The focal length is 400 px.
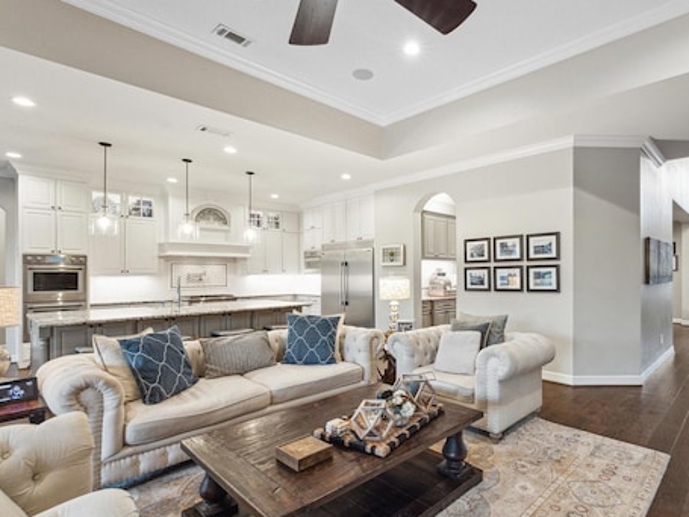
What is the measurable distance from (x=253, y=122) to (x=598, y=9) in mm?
2981

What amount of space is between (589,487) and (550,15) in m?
3.21

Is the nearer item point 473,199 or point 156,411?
point 156,411

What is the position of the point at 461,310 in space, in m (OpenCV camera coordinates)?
(1.64, 0.72, 5.32)

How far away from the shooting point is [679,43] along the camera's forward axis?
102 inches

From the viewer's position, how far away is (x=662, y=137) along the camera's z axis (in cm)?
391

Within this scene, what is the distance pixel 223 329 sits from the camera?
5219 mm

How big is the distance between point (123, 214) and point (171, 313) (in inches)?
125

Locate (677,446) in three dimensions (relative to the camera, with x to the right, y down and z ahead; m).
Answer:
(2.48, 1.40, 2.61)

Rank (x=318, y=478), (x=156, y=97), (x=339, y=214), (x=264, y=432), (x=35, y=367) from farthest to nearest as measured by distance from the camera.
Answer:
1. (x=339, y=214)
2. (x=35, y=367)
3. (x=156, y=97)
4. (x=264, y=432)
5. (x=318, y=478)

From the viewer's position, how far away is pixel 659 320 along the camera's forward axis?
4859 millimetres

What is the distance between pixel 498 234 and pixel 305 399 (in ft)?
10.4

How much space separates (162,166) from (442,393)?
4842 millimetres

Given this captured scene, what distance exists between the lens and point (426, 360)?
3596 millimetres

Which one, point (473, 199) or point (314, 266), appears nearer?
point (473, 199)

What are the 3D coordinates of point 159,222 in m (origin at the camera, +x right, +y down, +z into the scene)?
(-3.11, -0.61, 7.41)

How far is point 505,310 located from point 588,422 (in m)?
1.86

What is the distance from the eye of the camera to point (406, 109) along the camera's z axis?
178 inches

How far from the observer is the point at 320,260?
25.7 ft

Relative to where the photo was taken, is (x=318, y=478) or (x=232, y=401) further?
(x=232, y=401)

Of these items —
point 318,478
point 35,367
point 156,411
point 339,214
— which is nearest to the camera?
point 318,478

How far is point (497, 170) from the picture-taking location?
4929 mm

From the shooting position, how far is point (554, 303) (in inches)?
171
